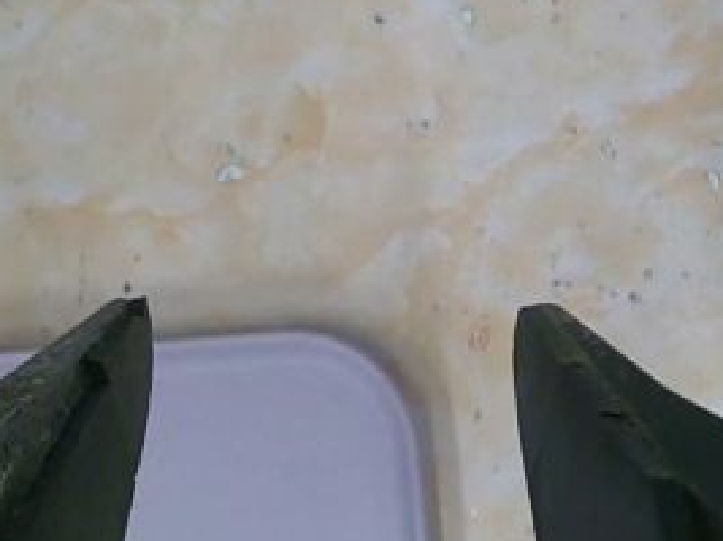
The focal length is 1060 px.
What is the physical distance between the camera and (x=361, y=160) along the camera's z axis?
1.013 feet

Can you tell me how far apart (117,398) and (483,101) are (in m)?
0.195

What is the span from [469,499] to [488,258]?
6.7 centimetres

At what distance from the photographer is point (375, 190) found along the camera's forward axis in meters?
0.308

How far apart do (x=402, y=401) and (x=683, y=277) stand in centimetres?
8.4

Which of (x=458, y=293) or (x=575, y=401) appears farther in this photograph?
(x=458, y=293)

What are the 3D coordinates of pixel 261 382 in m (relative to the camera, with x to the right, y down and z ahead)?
(-0.029, 0.032, 0.307)

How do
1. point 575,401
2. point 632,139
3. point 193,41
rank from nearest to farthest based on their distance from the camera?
point 575,401, point 632,139, point 193,41

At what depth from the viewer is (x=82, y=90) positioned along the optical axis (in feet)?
1.065

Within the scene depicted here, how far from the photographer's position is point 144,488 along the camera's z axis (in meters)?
0.310

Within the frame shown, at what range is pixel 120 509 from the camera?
0.446ft

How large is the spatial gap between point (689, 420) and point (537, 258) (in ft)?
0.646

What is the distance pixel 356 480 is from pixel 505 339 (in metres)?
0.057

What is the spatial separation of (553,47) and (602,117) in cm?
2.5

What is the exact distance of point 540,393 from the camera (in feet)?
0.437

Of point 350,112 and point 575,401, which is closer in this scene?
point 575,401

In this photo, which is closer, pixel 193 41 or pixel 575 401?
pixel 575 401

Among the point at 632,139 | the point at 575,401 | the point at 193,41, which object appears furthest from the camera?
the point at 193,41

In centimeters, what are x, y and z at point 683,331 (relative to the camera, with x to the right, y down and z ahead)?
(8.8, 1.6, 29.1)

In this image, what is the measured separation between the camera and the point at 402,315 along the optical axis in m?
0.304

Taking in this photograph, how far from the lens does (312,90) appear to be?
31.3 cm

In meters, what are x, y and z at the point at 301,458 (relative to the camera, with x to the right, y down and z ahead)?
(-0.017, 0.052, 0.303)

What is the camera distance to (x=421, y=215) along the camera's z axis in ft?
1.000
